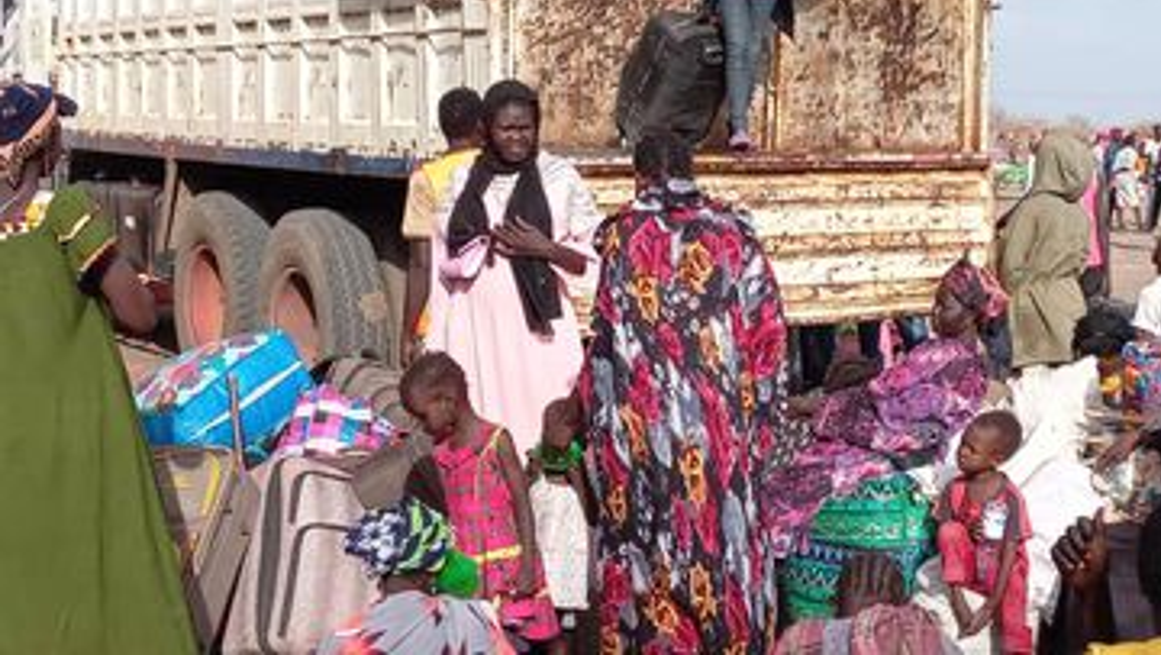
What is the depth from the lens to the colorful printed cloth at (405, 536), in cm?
380.9
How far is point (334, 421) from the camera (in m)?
5.33
